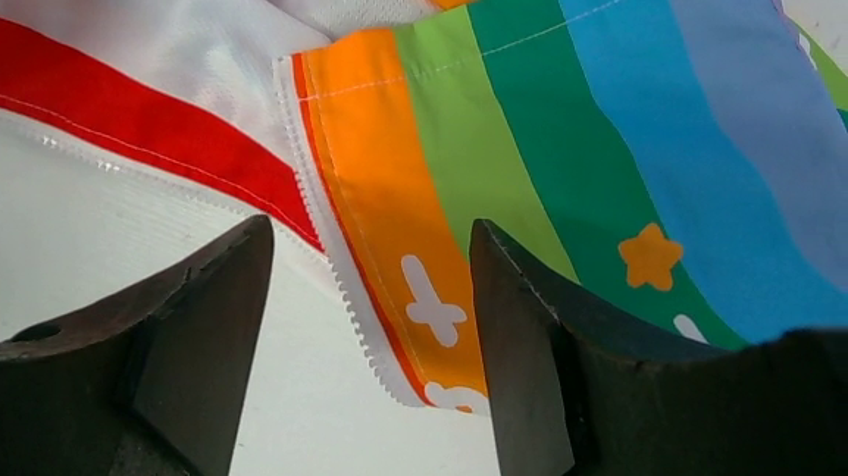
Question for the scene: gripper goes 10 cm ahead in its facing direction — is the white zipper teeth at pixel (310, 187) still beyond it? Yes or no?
no
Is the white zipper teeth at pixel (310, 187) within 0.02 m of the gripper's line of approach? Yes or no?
no
